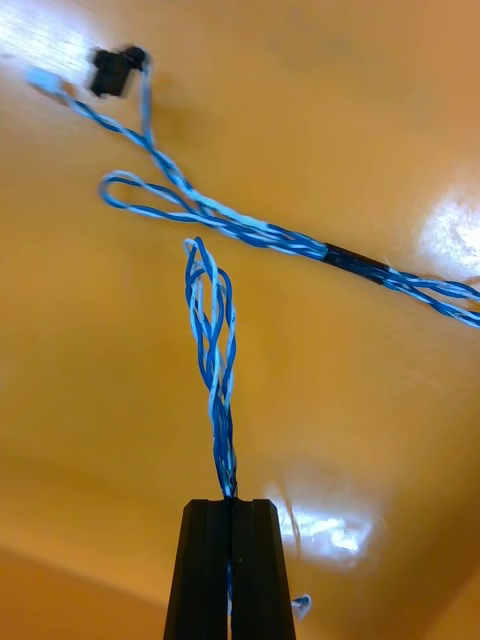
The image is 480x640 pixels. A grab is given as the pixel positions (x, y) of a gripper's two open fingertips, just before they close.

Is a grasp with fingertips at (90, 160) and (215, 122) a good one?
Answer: No

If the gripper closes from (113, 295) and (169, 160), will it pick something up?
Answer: No

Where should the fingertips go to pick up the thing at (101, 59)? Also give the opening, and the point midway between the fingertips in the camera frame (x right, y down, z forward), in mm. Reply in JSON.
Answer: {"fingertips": [[116, 20], [152, 153]], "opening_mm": 32, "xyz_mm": [-25, -60, 103]}

